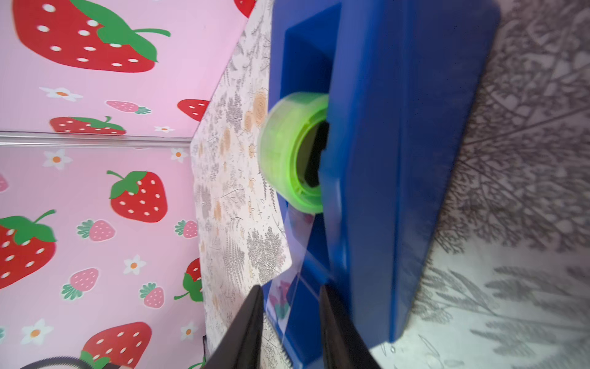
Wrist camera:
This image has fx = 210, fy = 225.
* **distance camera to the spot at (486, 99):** 3 inches
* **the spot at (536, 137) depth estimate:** 3 inches
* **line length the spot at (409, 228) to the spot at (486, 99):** 2 inches
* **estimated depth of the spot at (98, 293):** 26 inches
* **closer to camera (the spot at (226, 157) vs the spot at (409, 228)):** The spot at (409, 228)
